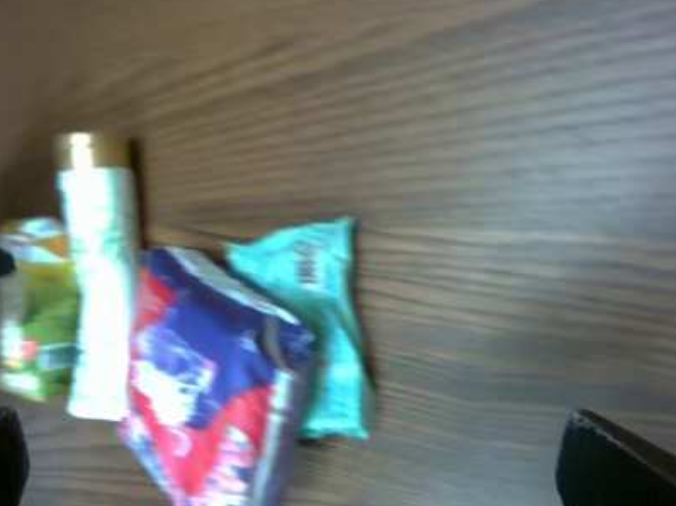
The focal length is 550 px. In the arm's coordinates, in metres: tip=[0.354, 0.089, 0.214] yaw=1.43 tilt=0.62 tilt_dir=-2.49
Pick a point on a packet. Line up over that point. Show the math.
Packet: pixel (219, 364)
Spot straight below the gripper: (481, 300)
Offset right in the image ≈ -0.107 m
Offset up in the image ≈ -0.028 m
Image right, in the arm's axes = (cos(yaw), sin(yaw)) = (cos(1.43), sin(1.43)) = (0.140, 0.990)
Image up, in the arm's axes = (-sin(yaw), cos(yaw)) = (-0.990, 0.140)
Move = offset right × image right + offset up × image up = -0.107 × (0.140, 0.990) + (-0.028) × (-0.990, 0.140) = (0.013, -0.110) m
Goal = tip + move = (0.354, 0.089) + (0.013, -0.110) = (0.367, -0.021) m
Distance to move = √(0.013² + (-0.110)²) = 0.111 m
Lined up already (within 0.02 m)? 0.111 ≥ 0.02, so no
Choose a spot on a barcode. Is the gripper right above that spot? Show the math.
Barcode: pixel (53, 355)
Spot straight below the gripper: (481, 300)
Offset right in the image ≈ -0.304 m
Offset up in the image ≈ -0.059 m
Image right, in the arm's axes = (cos(yaw), sin(yaw)) = (cos(1.43), sin(1.43)) = (0.140, 0.990)
Image up, in the arm's axes = (-sin(yaw), cos(yaw)) = (-0.990, 0.140)
Move = offset right × image right + offset up × image up = -0.304 × (0.140, 0.990) + (-0.059) × (-0.990, 0.140) = (0.016, -0.309) m
Goal = tip + move = (0.354, 0.089) + (0.016, -0.309) = (0.370, -0.220) m
Distance to move = √(0.016² + (-0.309)²) = 0.309 m
Lined up (within 0.02 m)? 0.309 ≥ 0.02, so no
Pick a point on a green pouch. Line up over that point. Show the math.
Green pouch: pixel (296, 262)
Spot straight below the gripper: (481, 300)
Offset right in the image ≈ -0.099 m
Offset up in the image ≈ 0.018 m
Image right, in the arm's axes = (cos(yaw), sin(yaw)) = (cos(1.43), sin(1.43)) = (0.140, 0.990)
Image up, in the arm's axes = (-sin(yaw), cos(yaw)) = (-0.990, 0.140)
Move = offset right × image right + offset up × image up = -0.099 × (0.140, 0.990) + 0.018 × (-0.990, 0.140) = (-0.032, -0.095) m
Goal = tip + move = (0.354, 0.089) + (-0.032, -0.095) = (0.322, -0.006) m
Distance to move = √((-0.032)² + (-0.095)²) = 0.100 m
Lined up already (within 0.02 m)? 0.100 ≥ 0.02, so no
